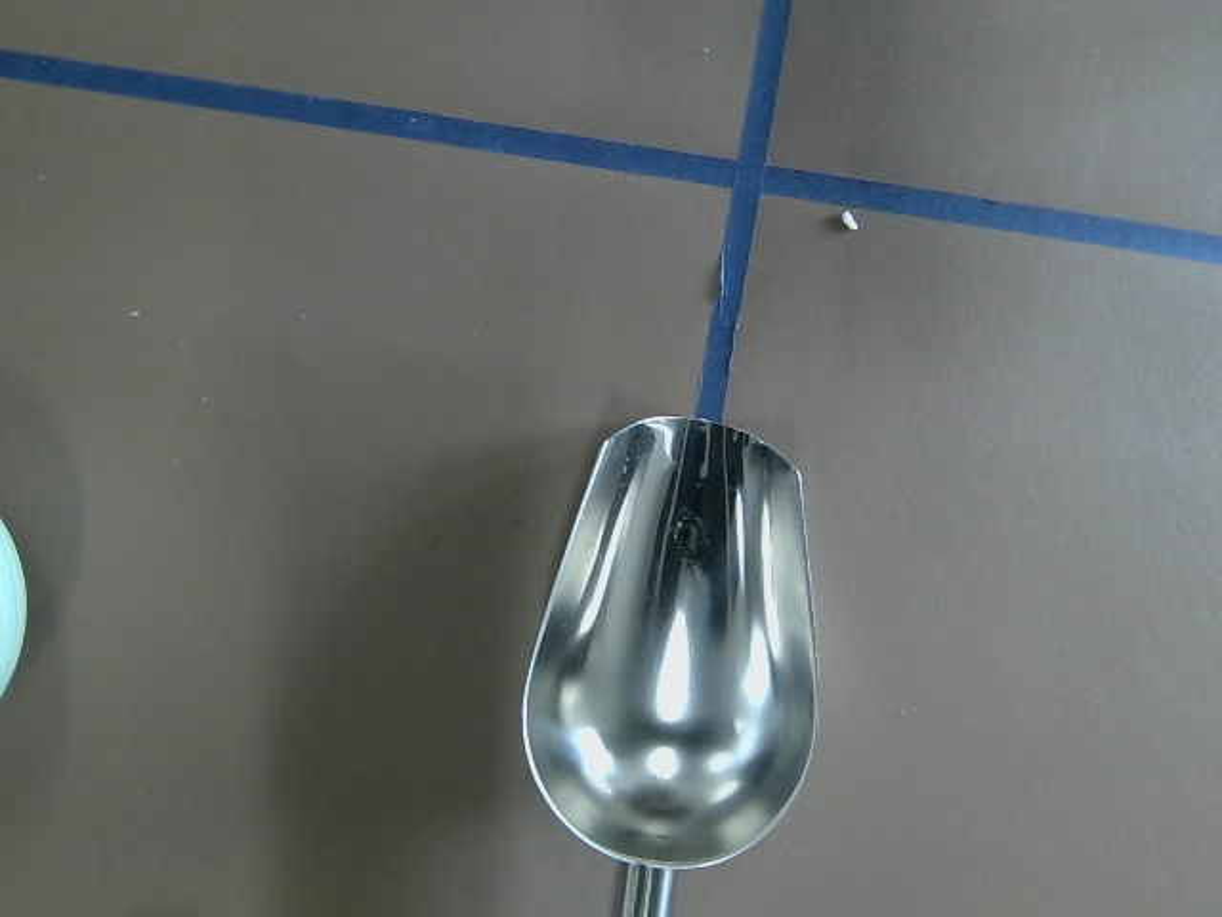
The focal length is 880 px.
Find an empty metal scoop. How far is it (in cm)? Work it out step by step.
Pixel: (676, 669)
Edge pixels: (529, 666), (816, 666)
Size in pixels = 816 − 529 = 287 px
True size ≈ 9.8 cm
Distance from the camera = focal length × true size / size in pixels = 880 × 9.8 / 287 = 30.0 cm
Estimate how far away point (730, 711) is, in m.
0.30
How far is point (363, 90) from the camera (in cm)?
31.7
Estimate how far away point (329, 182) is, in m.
0.32
